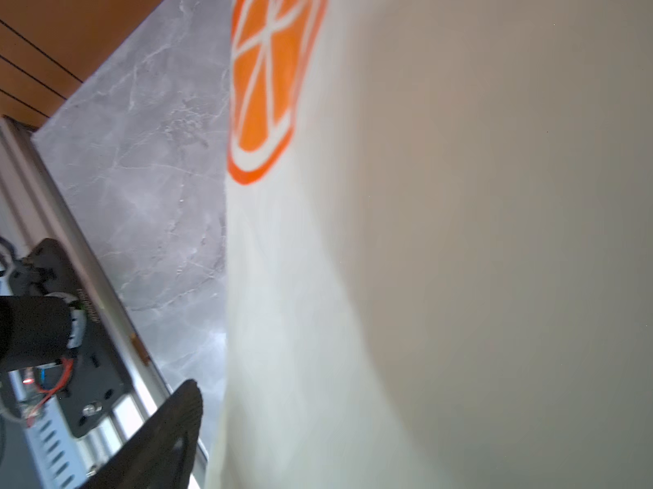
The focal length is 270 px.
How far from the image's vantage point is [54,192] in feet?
1.062

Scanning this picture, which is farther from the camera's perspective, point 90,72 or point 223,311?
point 90,72

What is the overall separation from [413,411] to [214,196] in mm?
254

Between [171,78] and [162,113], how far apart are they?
4.5 cm

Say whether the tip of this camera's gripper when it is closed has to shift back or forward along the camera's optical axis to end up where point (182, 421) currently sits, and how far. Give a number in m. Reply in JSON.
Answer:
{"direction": "back", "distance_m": 0.017}

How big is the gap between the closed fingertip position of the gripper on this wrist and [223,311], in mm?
188

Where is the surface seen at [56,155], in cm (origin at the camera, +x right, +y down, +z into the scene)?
(-34.9, -10.8, 33.1)

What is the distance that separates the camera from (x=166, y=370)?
25.8cm

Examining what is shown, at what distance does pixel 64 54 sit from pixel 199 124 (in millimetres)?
261

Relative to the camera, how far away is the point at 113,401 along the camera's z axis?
0.832 ft

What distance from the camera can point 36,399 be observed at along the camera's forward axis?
0.884 ft

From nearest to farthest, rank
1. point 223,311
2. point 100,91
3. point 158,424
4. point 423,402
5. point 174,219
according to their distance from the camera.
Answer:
point 158,424
point 423,402
point 223,311
point 174,219
point 100,91

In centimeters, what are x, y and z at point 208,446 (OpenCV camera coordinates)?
(-10.5, 16.7, 24.1)

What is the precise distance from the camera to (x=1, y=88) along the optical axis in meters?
0.338

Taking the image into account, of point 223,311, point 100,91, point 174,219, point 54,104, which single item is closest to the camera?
point 223,311

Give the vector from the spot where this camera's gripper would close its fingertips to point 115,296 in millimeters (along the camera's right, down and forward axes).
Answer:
(-222, 5, 190)

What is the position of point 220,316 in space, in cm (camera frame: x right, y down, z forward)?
(-10.2, 6.4, 25.9)

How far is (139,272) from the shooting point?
0.282 metres

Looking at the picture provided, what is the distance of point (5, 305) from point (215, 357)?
0.180 m

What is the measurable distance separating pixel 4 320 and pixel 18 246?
158 mm

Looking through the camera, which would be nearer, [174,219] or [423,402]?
[423,402]

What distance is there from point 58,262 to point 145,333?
0.137m

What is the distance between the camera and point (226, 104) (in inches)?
11.82

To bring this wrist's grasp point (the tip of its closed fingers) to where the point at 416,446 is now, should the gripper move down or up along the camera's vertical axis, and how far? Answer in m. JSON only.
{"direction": "down", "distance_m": 0.086}

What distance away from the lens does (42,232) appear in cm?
31.2

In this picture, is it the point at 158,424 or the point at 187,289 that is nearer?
the point at 158,424

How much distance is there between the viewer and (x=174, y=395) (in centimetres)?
8.1
